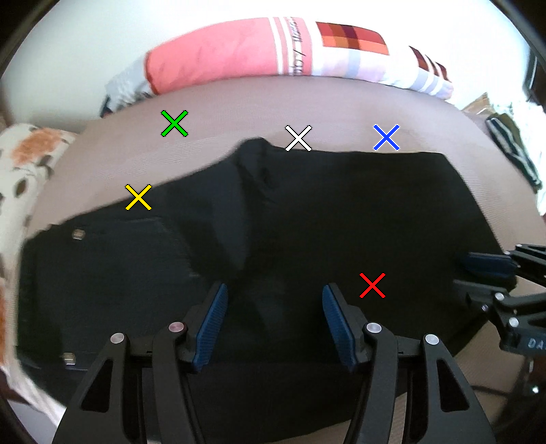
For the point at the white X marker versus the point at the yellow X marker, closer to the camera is the point at the yellow X marker.
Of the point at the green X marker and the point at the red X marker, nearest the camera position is the point at the red X marker.
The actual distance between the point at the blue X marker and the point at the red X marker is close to 22.7 centimeters.
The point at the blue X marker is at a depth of 24.8 centimeters.
